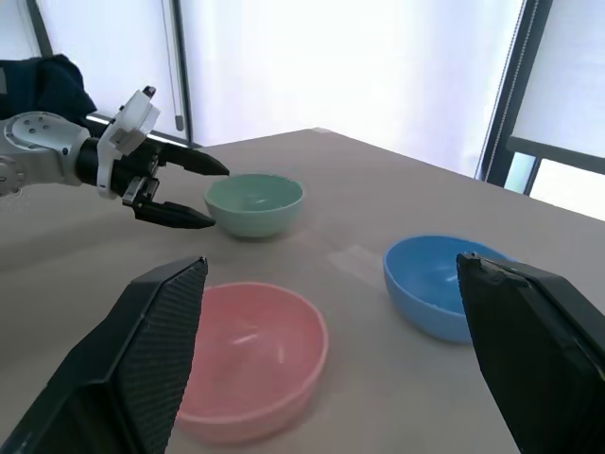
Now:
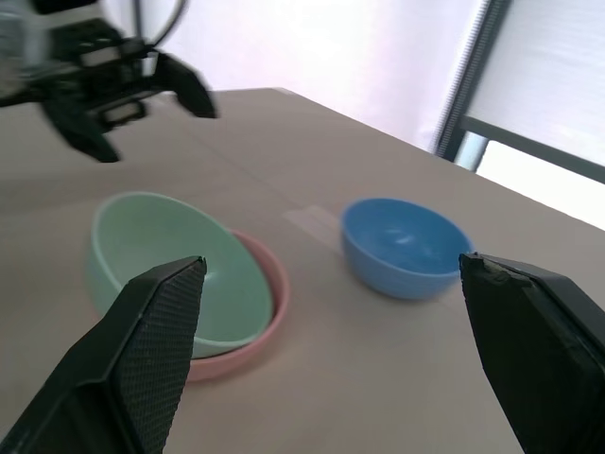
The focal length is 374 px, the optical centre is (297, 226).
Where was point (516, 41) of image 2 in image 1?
[558, 56]
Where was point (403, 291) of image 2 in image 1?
[452, 334]
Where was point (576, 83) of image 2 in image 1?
out of view
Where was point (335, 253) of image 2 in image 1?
[379, 295]
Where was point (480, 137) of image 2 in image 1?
[530, 157]
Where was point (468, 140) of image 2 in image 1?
[517, 161]
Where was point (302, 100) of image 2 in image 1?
[341, 138]
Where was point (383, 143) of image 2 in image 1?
[425, 174]
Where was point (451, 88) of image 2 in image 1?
[492, 111]
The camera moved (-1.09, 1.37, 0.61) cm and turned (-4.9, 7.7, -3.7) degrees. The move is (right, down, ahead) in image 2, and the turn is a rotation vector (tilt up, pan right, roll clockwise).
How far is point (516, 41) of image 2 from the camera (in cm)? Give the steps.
Same point in image 1: (558, 56)
Lens distortion: small
Corrected for the turn = (558, 56) rotated by (4.9, -7.7, 3.7) degrees = (508, 47)
Shift in x = 508 - 516 = -8 px, too small to triangulate
Depth by eye ≈ 83.2 cm
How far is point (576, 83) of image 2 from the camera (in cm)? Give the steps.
Same point in image 1: out of view, so can't triangulate
Depth by eye ≈ 79.1 cm
